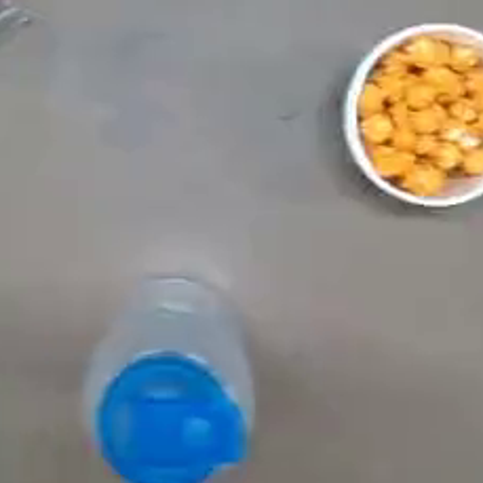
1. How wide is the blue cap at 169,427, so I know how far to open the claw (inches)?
Somewhere near 2.4 in.
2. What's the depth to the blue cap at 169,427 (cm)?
It's 36.7 cm away.
